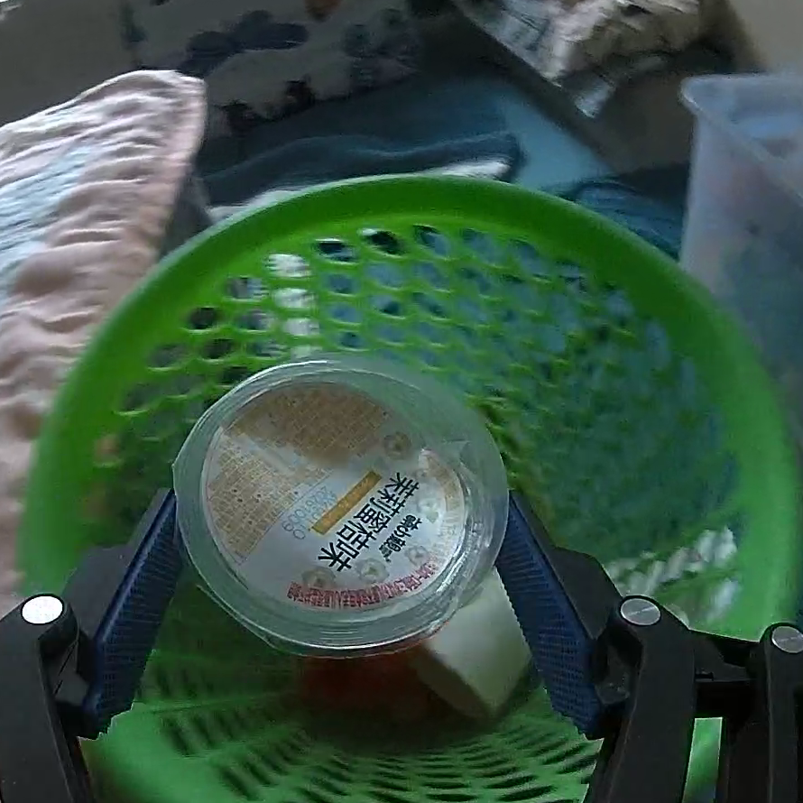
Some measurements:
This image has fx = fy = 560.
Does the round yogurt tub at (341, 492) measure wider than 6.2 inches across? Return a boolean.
false
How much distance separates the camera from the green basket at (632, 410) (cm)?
Estimated at 23.2 centimeters.
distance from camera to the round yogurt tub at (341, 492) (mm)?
Estimated at 111 millimeters.
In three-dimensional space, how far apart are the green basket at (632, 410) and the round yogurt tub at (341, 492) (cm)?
approx 18.2 centimeters
